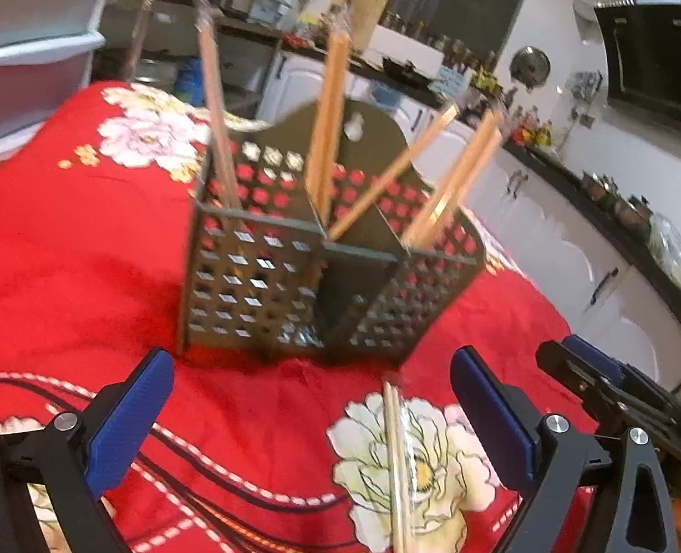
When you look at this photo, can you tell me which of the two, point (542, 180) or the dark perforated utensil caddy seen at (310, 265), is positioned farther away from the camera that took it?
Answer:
point (542, 180)
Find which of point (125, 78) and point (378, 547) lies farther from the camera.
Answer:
point (125, 78)
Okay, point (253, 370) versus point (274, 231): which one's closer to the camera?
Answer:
point (274, 231)
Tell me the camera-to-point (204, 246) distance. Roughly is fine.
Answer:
~154 millimeters
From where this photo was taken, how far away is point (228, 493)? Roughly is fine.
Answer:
~142 millimeters
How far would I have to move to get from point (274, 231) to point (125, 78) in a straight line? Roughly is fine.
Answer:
~674 millimeters
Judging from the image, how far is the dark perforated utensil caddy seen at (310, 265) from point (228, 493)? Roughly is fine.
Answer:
~128 millimeters
